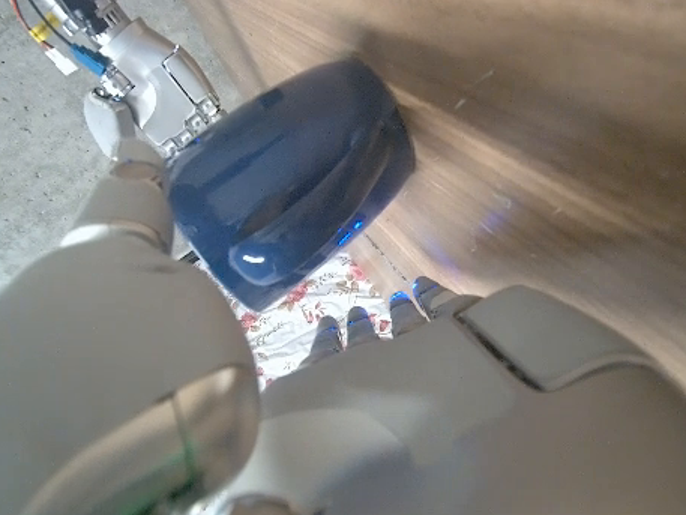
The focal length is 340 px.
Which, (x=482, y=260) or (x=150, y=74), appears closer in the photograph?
(x=482, y=260)

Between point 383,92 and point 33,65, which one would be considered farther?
point 33,65

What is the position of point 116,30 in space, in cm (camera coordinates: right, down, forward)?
(-20.0, -18.4, 30.4)

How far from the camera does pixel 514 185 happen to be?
11.1 cm

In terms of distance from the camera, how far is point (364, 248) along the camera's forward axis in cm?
48.1

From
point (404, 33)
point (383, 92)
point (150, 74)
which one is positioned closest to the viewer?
point (404, 33)

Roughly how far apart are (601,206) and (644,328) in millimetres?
38

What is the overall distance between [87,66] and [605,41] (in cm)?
39.1

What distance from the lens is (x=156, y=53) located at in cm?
32.7

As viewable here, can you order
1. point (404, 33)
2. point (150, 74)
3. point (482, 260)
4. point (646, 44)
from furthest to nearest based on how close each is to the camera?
point (150, 74), point (482, 260), point (404, 33), point (646, 44)

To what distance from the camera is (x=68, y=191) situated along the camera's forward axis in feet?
2.541

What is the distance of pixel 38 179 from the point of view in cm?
73.7

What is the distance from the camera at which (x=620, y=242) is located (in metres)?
0.086

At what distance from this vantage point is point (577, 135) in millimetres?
80

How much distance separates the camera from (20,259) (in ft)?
2.642

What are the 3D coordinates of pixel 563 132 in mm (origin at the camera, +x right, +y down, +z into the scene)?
(55, -28, 83)

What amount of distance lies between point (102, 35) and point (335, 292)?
50.7 cm

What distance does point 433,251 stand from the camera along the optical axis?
220mm

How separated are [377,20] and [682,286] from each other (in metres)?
0.120

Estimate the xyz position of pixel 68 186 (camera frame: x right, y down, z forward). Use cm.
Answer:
(-61.7, -14.6, 76.9)

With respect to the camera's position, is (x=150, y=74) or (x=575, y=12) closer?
(x=575, y=12)

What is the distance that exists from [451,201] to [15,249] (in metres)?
1.025

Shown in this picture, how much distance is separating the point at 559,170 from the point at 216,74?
870mm
